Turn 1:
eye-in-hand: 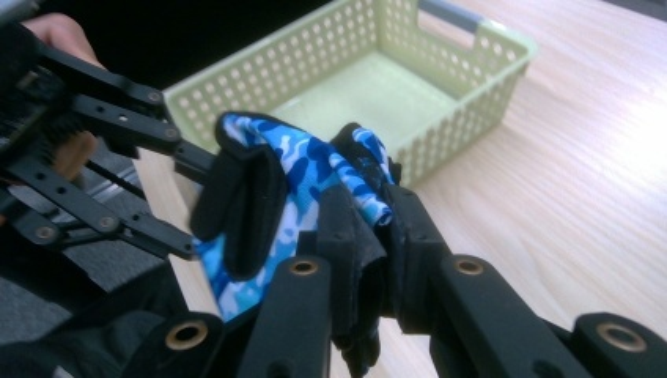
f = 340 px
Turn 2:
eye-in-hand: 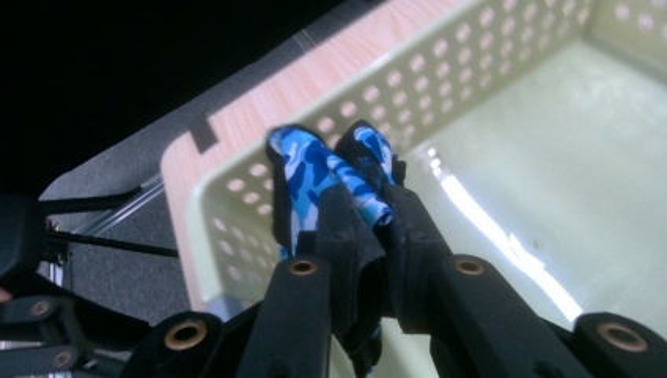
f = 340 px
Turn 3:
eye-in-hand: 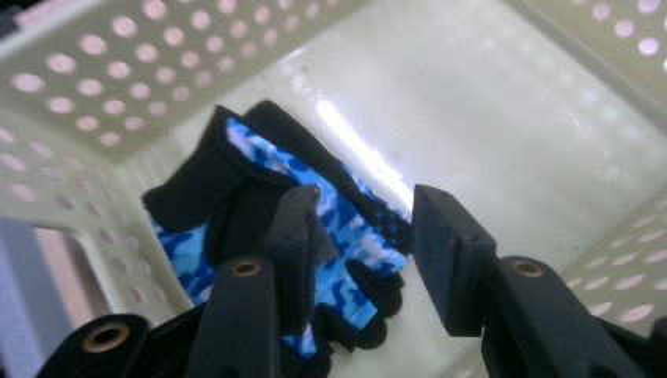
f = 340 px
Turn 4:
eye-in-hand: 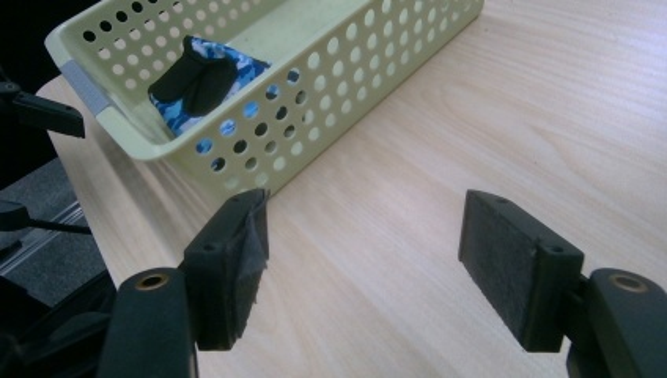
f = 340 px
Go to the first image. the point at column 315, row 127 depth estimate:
15.3 in
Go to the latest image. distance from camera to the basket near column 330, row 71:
7.9 in
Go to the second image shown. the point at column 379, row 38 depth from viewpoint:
11.7 in
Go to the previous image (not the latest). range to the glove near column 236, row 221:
6.2 in
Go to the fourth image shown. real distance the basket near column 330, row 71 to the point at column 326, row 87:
0.4 in
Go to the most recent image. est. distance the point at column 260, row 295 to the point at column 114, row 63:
9.6 in
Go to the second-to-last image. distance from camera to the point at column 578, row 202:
6.8 in
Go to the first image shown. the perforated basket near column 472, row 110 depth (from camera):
11.3 in
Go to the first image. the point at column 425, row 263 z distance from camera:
2.7 in
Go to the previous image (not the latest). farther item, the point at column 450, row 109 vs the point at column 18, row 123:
the point at column 450, row 109
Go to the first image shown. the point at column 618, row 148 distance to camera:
12.1 in
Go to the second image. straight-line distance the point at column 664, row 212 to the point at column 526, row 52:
4.7 in
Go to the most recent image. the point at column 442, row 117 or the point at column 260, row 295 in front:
the point at column 260, row 295
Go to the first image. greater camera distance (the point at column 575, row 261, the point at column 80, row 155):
the point at column 575, row 261
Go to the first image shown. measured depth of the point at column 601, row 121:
12.9 in
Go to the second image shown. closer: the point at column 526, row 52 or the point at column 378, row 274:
the point at column 378, row 274
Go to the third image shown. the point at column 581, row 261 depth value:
6.4 in
